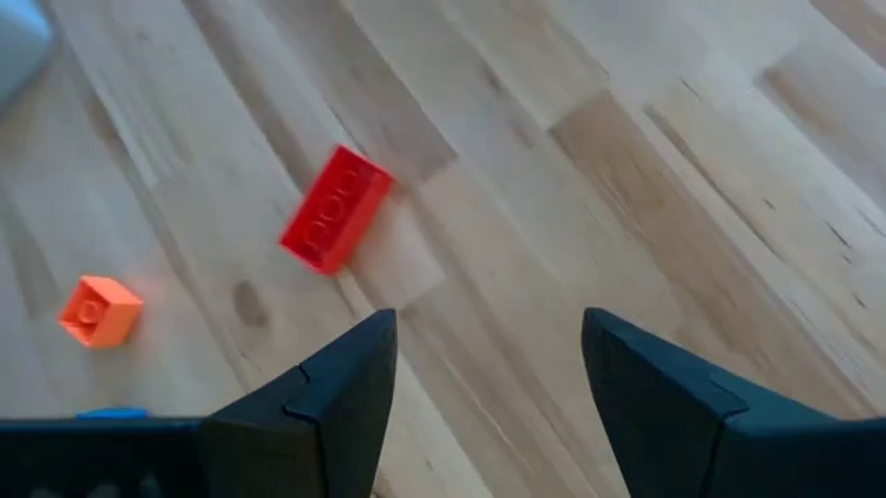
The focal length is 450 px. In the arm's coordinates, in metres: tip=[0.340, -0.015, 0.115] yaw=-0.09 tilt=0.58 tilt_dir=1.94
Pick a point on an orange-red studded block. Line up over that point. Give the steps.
Orange-red studded block: at (100, 313)
Spot straight below the gripper: (541, 323)
Gap right in the picture ≈ -0.257 m
Gap up in the picture ≈ 0.005 m
Picture right, in the arm's axes = (cos(yaw), sin(yaw)) = (cos(-0.09), sin(-0.09)) = (0.996, -0.090)
Picture up, in the arm's axes = (-sin(yaw), cos(yaw)) = (0.090, 0.996)
Move = gap right · picture right + gap up · picture up = -0.257 · (0.996, -0.090) + 0.005 · (0.090, 0.996) = (-0.256, 0.028) m
New position = tip + move = (0.340, -0.015) + (-0.256, 0.028) = (0.084, 0.013) m
Distance to move = √((-0.256)² + 0.028²) = 0.258 m
Lined up before the move (within 0.02 m)? 0.258 ≥ 0.02, so no
